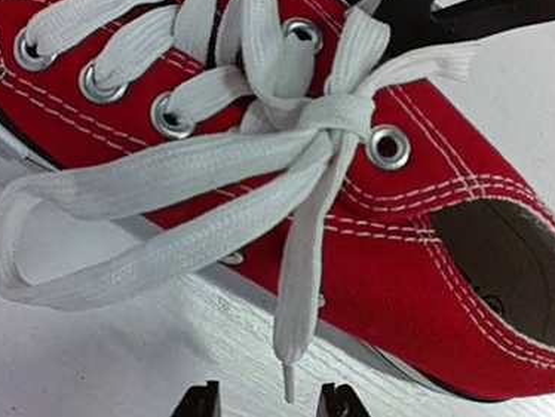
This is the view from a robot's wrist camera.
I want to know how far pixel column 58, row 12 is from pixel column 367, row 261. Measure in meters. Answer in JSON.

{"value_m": 0.082}

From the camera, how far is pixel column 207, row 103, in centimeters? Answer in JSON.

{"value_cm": 9.8}

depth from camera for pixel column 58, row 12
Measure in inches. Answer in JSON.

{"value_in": 3.5}

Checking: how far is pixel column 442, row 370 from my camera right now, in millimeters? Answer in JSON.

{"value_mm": 122}

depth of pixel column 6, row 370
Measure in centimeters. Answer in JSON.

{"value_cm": 12.2}

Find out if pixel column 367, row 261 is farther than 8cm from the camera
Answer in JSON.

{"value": true}

